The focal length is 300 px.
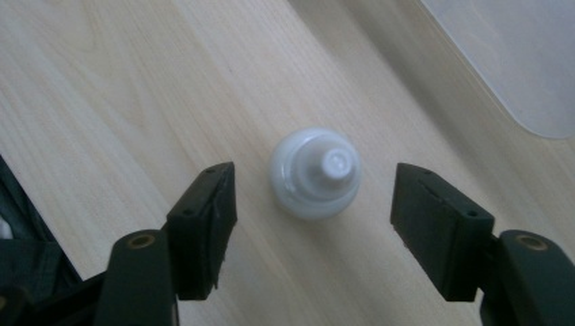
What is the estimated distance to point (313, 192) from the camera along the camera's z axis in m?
0.136

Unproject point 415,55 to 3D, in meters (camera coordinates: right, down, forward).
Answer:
(0.067, -0.056, 0.152)

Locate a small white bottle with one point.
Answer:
(316, 171)

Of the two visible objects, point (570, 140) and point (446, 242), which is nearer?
point (446, 242)

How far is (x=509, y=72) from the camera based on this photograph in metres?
0.154

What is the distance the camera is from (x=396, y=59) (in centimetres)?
15.2

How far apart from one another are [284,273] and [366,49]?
12.0 centimetres

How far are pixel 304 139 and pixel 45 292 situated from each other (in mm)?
232

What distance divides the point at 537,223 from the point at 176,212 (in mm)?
173

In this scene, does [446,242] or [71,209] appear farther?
[71,209]

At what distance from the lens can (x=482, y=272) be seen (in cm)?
7.0

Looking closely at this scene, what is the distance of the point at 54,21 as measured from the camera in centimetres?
14.7

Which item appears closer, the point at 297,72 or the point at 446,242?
the point at 446,242

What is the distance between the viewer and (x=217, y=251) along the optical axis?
0.078m

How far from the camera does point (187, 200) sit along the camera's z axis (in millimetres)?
75

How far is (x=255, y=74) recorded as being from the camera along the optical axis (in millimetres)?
148

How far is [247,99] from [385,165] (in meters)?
0.076

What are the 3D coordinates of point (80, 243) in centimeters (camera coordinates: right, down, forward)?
(-9.7, 3.8, 13.8)
